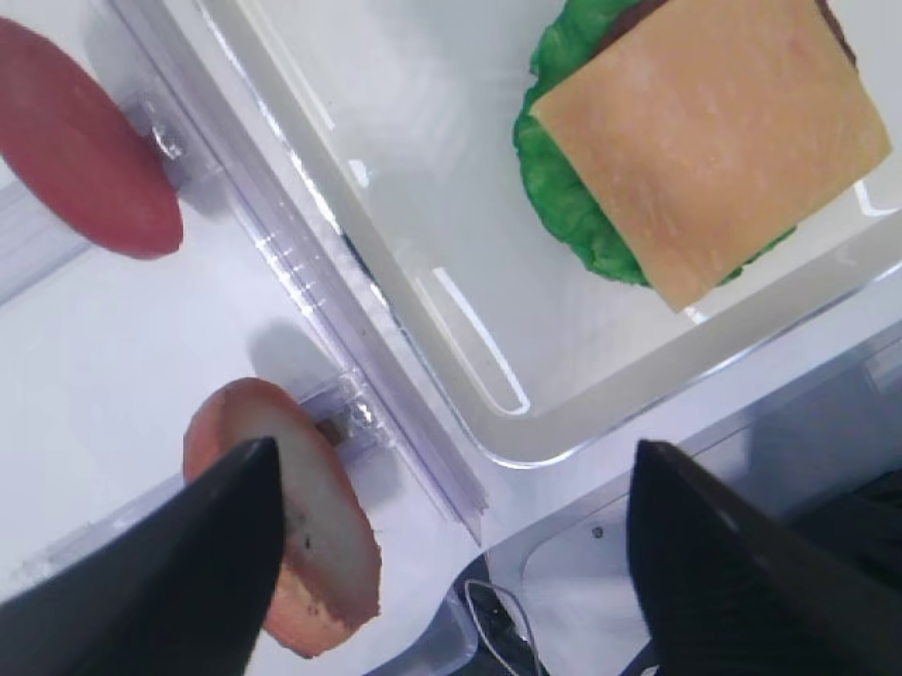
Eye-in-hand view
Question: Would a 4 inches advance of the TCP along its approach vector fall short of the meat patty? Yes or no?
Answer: yes

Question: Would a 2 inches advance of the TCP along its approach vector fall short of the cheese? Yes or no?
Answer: yes

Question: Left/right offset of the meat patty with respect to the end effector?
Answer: right: 2.1 inches

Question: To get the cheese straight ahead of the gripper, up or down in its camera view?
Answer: up

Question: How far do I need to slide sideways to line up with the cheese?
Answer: right: 3.4 inches

